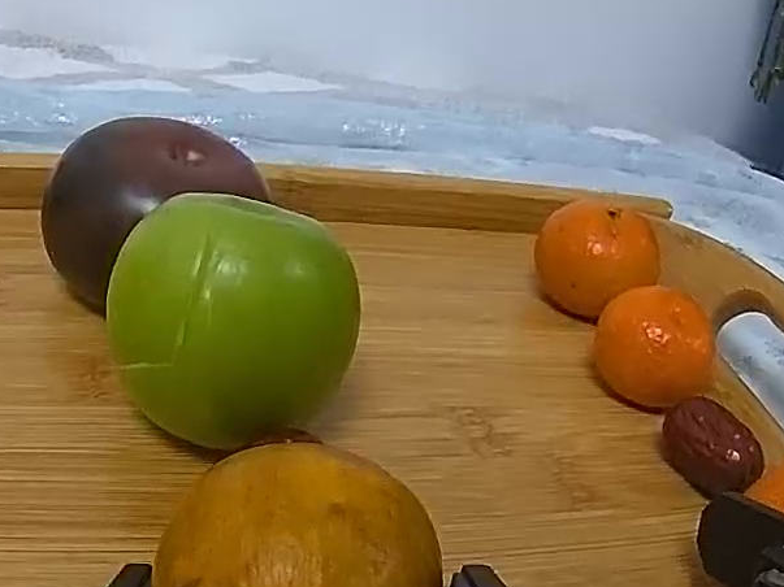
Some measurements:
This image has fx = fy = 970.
Which side of the image has the green apple in it, right or left?
left

If this image were displayed normally, would the green apple show up on the right or left half?
left

